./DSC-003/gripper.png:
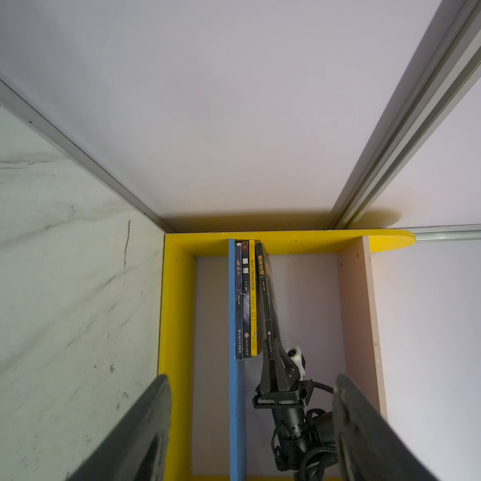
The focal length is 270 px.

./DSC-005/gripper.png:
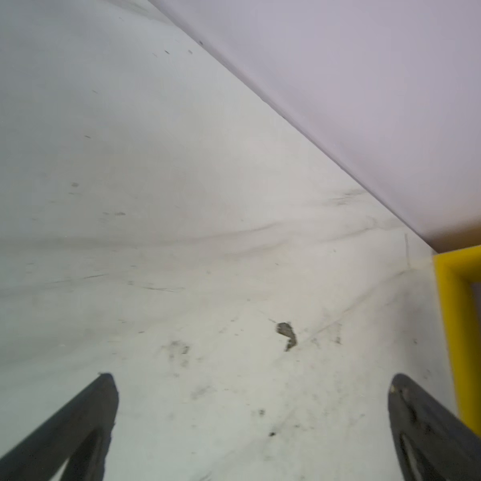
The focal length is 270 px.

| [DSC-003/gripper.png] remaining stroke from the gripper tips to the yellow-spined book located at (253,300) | 363 millimeters. |
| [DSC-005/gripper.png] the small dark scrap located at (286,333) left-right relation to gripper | Right. |
